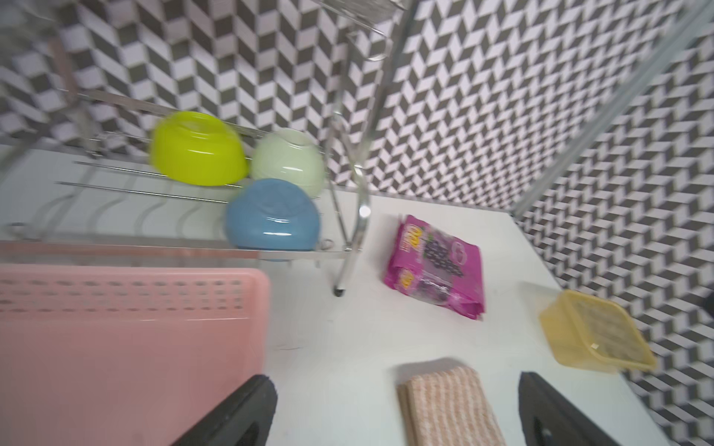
Q1. Calculate the distance from the point at column 320, row 423 to the cloth at column 448, row 406. (in centimeters) Leave out the unit.
A1. 16.4

Q2. Measure the straight-line distance from the point at column 530, row 299 to the point at column 517, row 37. (in centimeters) Leave out the unit.
A2. 47.1

Q3. Range to the cloth at column 448, row 406 (centimeters)? Leave out the unit.
A3. 31.9

